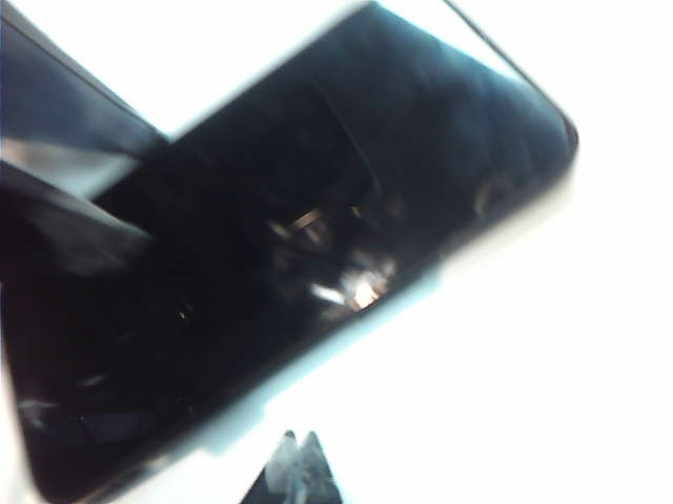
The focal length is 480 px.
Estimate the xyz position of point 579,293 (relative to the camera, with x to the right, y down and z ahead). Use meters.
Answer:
(0.052, 0.010, 0.106)

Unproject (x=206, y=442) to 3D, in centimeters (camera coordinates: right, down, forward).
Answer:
(-3.5, 4.9, 12.3)

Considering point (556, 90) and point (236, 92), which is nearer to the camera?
point (556, 90)

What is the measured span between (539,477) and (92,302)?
12.2 centimetres

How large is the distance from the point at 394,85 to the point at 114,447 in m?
0.121

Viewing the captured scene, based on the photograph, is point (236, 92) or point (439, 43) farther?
point (236, 92)

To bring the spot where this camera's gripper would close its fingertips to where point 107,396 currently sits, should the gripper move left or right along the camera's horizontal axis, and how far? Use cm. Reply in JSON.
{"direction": "left", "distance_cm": 5.3}

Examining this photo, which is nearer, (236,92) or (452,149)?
(452,149)

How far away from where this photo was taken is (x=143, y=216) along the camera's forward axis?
0.140 metres

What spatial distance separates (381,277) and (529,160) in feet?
0.148

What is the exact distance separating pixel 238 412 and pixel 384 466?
3.9 centimetres

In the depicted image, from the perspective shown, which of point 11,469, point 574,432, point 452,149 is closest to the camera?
point 574,432

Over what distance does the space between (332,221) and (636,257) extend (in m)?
0.070

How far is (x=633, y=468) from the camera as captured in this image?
9.4cm

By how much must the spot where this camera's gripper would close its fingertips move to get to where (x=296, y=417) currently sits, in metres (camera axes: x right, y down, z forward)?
(-0.003, 0.004, 0.023)

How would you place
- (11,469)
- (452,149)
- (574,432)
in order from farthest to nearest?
(11,469)
(452,149)
(574,432)

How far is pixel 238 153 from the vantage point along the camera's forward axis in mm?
138

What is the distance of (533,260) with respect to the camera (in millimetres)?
111

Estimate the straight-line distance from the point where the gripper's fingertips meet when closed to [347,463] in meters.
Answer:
0.023

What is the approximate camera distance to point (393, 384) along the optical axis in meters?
0.114

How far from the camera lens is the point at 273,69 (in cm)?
14.9

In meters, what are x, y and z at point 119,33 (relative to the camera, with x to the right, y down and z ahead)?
(-0.084, -0.082, 0.180)

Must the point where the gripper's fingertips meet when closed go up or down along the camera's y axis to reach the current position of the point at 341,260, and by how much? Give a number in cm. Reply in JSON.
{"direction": "up", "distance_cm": 3.4}

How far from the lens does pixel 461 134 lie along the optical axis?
0.120 m

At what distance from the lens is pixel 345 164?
0.127m

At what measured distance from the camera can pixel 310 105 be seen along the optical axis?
136 mm

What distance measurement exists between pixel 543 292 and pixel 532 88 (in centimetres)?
5.2
